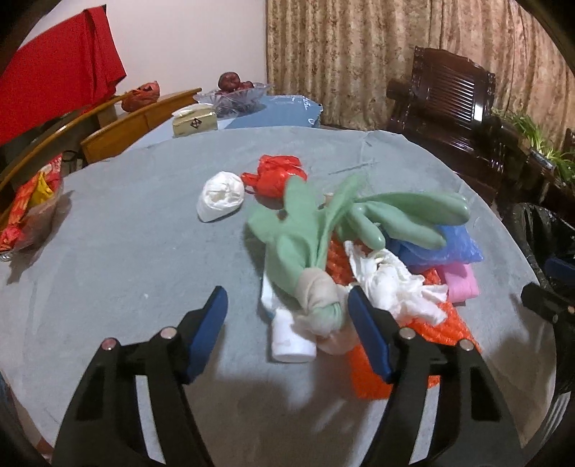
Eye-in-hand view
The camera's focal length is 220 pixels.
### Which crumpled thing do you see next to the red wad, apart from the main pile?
A white wad

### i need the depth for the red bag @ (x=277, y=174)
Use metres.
I'd estimate 0.243 m.

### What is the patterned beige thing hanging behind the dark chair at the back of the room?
A curtain

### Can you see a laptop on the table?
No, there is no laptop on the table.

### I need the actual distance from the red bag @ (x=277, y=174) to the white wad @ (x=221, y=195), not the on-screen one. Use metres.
The distance is about 0.067 m.

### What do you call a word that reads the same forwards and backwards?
A palindrome

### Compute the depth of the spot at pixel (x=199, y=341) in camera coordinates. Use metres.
Looks like 0.070 m.

